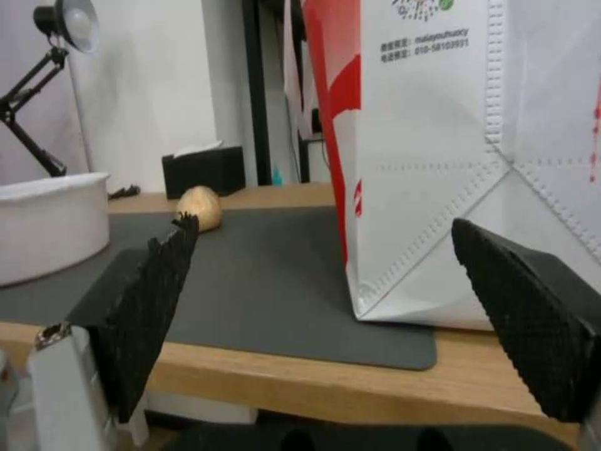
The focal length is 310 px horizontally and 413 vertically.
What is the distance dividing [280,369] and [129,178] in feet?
3.337

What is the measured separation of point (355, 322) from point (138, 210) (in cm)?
69.5

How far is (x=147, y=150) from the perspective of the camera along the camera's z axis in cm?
101.8

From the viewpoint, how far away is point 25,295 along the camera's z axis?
1.289ft

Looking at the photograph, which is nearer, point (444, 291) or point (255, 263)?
point (444, 291)

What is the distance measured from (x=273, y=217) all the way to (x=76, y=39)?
704 mm

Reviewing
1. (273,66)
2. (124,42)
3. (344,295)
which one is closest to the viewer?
(344,295)

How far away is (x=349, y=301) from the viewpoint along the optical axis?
0.318 metres

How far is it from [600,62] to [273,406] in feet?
0.956

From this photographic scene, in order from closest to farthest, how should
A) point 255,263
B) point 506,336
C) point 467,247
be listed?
point 506,336, point 467,247, point 255,263

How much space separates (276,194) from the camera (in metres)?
0.788

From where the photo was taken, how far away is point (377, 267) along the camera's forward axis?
0.264 metres

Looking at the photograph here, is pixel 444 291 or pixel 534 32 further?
pixel 444 291

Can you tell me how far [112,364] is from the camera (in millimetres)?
72

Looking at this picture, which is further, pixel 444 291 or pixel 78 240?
pixel 78 240

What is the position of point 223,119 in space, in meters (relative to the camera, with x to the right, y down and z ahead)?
(-0.254, -0.259, 0.986)

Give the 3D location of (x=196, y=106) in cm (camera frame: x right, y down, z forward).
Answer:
(-32.8, -28.0, 94.4)

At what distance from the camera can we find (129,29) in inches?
37.78

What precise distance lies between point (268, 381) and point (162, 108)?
92.1cm

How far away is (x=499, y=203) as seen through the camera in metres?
0.218

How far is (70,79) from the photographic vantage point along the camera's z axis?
1.005 metres

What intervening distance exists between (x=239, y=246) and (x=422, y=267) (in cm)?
29.7

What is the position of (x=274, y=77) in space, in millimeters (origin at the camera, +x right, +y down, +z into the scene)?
(-110, -465, 1263)
